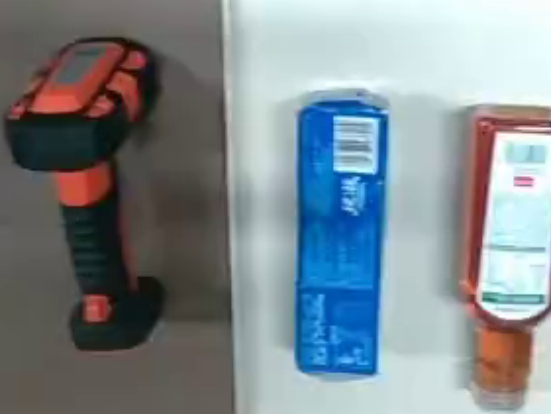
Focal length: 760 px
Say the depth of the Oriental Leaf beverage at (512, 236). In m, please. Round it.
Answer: 0.44 meters
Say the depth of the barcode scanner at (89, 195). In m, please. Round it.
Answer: 0.48 meters
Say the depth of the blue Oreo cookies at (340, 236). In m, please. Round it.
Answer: 0.47 meters
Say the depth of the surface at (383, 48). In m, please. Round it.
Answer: 0.49 meters
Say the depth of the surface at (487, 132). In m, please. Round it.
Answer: 0.44 meters
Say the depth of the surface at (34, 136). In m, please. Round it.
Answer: 0.45 meters
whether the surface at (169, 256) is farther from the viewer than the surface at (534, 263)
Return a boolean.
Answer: true
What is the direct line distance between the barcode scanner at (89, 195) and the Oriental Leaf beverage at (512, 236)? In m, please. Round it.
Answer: 0.26 meters
